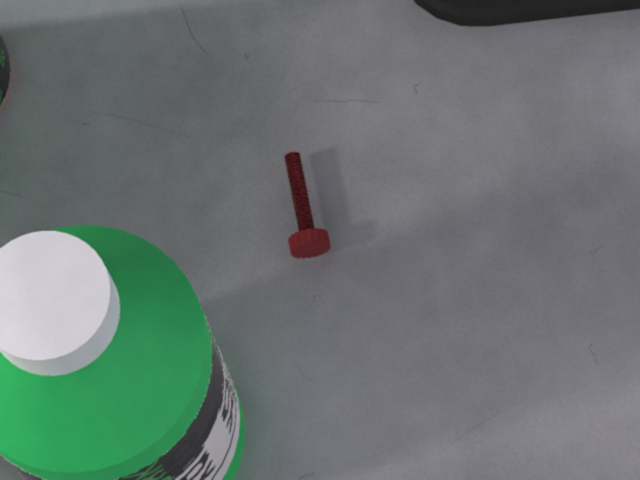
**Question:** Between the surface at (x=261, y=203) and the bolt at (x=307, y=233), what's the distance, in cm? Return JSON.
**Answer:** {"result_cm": 2.4}

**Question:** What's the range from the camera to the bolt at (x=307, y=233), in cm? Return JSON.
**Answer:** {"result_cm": 53.4}

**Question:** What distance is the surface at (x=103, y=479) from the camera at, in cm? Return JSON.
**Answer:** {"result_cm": 44.1}

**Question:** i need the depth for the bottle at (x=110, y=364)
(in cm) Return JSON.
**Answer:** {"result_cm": 41.8}

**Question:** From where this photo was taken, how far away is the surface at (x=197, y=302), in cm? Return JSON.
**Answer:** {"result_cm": 44.3}

